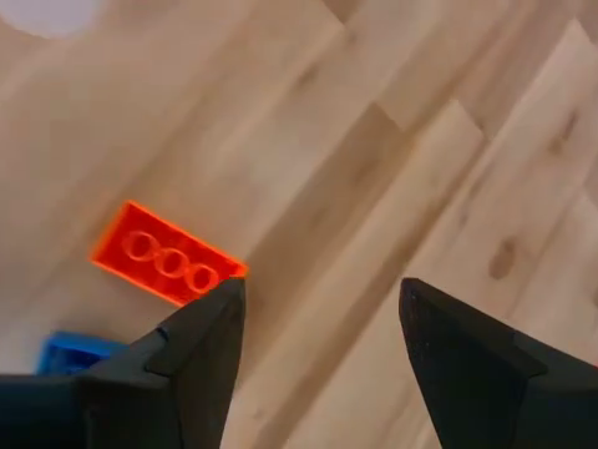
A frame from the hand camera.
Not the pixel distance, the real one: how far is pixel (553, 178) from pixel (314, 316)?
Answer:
approx 226 millimetres
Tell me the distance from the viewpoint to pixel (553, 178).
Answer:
318 millimetres or so.
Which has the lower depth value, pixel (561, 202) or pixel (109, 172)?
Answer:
Pixel (109, 172) is closest.
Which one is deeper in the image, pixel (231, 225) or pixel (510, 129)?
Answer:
My answer is pixel (510, 129).
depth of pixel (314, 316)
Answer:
The camera is 238 millimetres from pixel (314, 316).
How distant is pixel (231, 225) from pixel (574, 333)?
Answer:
About 295 millimetres apart.
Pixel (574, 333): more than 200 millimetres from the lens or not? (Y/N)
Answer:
Y
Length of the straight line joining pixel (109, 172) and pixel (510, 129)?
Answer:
The distance is about 274 millimetres.
